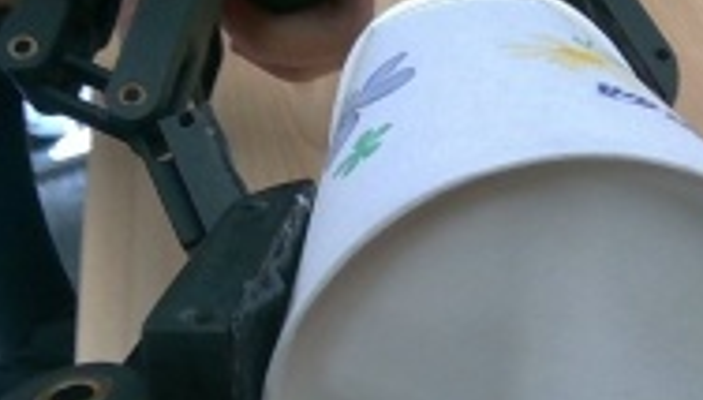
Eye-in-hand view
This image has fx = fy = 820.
**Question:** Okay, how far behind the surface at <458, 304> does the surface at <5, 271> sit?
**Answer:** roughly 45.8 cm

**Question:** Need depth of the surface at <607, 99> from the camera.
**Answer:** roughly 7.6 cm

**Question:** Depth reading at the surface at <222, 271>?
**Answer:** roughly 8.2 cm

**Question:** Say the depth of the surface at <596, 102>.
**Answer:** roughly 7.4 cm

